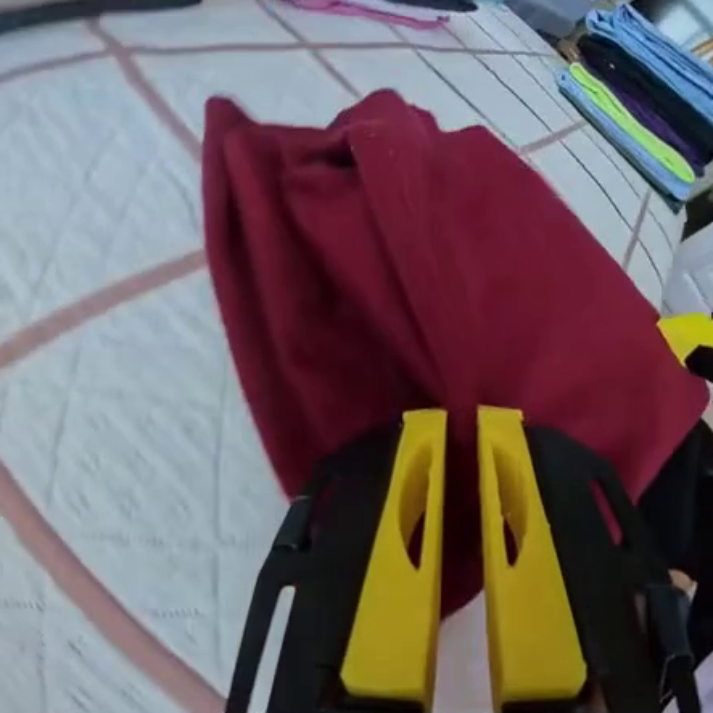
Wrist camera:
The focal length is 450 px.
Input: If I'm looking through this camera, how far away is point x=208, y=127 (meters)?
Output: 0.292 m.
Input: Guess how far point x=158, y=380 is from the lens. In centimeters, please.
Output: 21.3 cm.
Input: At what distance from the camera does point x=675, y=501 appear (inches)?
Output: 18.1 in.
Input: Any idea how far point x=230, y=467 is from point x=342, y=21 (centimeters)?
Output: 56.9 cm.
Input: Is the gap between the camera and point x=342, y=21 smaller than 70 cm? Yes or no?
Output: Yes.
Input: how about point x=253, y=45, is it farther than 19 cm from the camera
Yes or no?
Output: Yes.
